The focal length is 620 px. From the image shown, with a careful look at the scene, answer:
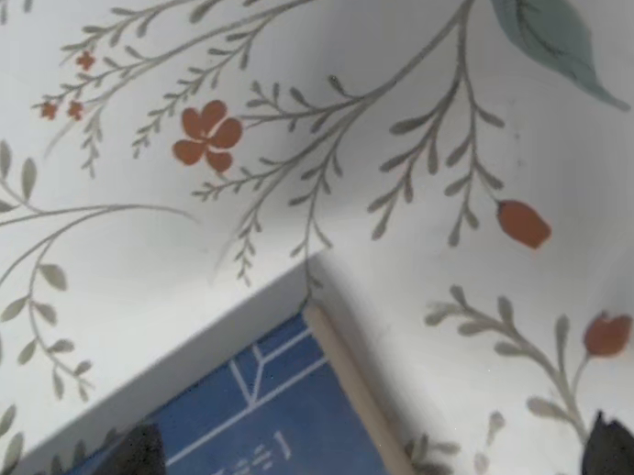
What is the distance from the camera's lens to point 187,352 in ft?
0.470

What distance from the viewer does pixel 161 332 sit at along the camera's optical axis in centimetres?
14.5

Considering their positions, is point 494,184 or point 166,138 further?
point 166,138

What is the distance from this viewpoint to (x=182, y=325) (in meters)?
0.143

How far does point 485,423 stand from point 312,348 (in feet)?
0.118

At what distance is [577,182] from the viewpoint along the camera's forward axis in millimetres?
112

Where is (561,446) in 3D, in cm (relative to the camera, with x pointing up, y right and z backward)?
(-3.5, 4.6, -11.8)

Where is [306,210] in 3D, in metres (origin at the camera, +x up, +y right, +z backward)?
(0.006, -0.002, -0.131)

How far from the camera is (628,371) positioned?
4.44 inches

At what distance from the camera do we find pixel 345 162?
12.7cm

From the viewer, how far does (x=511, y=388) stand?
0.393 feet

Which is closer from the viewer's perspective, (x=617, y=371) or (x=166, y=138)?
(x=617, y=371)

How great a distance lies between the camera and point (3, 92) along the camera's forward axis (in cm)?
15.3

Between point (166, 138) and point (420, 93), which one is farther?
point (166, 138)

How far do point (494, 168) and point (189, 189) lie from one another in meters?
0.066

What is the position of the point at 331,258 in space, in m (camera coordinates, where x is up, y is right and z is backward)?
(-0.003, 0.004, -0.130)

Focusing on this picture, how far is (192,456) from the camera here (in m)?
0.141

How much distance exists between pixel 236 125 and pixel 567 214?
0.231 ft

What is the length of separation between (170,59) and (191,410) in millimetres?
70

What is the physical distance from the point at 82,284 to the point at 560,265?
105mm

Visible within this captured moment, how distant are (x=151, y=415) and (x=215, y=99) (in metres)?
0.064
